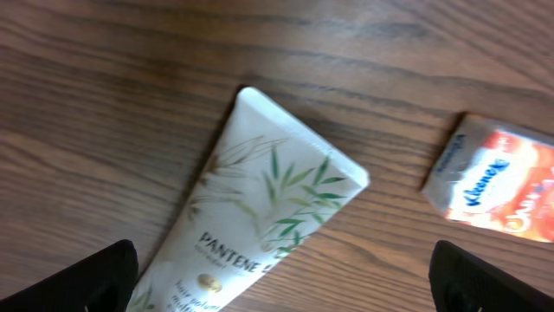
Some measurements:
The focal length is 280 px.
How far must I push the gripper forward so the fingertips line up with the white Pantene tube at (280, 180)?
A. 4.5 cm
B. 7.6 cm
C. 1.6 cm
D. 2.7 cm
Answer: A
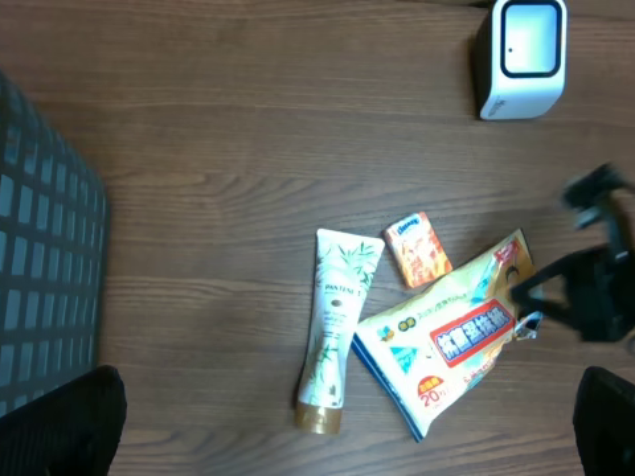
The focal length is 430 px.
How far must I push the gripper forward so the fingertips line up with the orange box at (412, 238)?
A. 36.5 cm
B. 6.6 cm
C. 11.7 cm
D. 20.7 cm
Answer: A
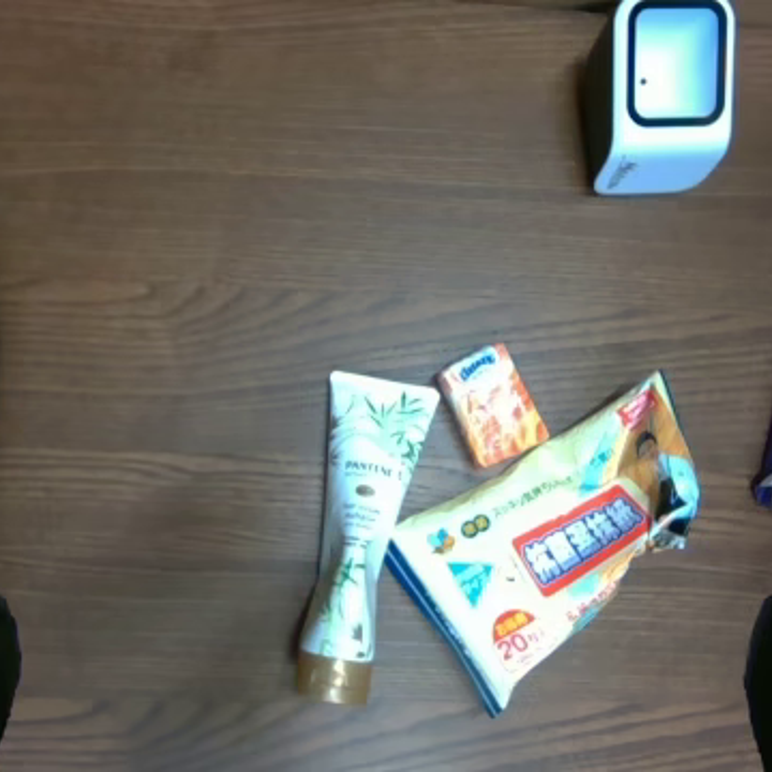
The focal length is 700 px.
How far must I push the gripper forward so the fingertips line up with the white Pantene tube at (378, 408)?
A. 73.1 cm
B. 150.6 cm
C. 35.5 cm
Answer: C
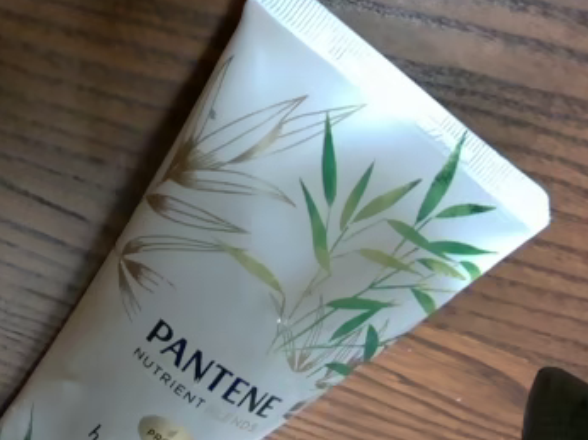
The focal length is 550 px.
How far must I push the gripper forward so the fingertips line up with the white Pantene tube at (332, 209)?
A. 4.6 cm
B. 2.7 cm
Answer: B
